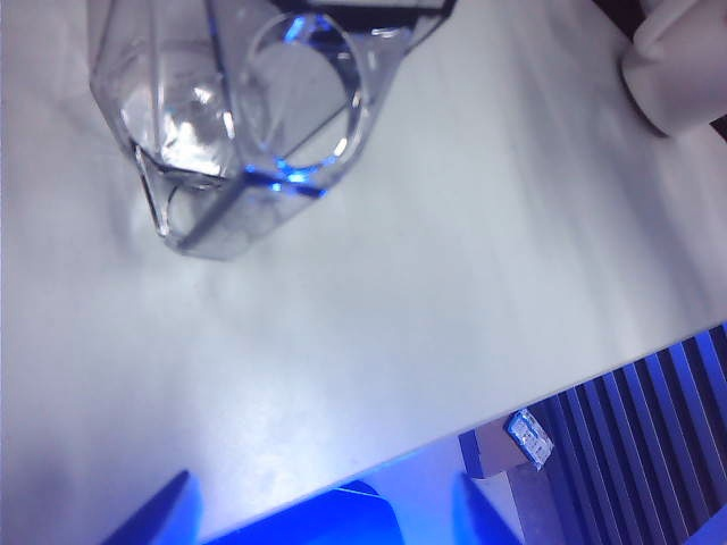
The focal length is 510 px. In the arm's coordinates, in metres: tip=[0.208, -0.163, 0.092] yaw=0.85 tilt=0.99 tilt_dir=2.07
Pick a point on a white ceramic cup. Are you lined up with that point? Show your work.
White ceramic cup: pixel (675, 65)
Spot straight below the gripper: (221, 481)
Offset right in the picture ≈ 0.226 m
Offset up in the picture ≈ 0.236 m
Picture right, in the arm's axes = (cos(yaw), sin(yaw)) = (cos(0.85), sin(0.85)) = (0.660, 0.751)
Picture up, in the arm's axes = (-sin(yaw), cos(yaw)) = (-0.751, 0.660)
Move = offset right × picture right + offset up × picture up = 0.226 × (0.660, 0.751) + 0.236 × (-0.751, 0.660) = (-0.028, 0.325) m
Goal = tip + move = (0.208, -0.163) + (-0.028, 0.325) = (0.180, 0.162) m
Length of the move = √((-0.028)² + 0.325²) = 0.326 m
Lined up (within 0.02 m)? 0.326 ≥ 0.02, so no
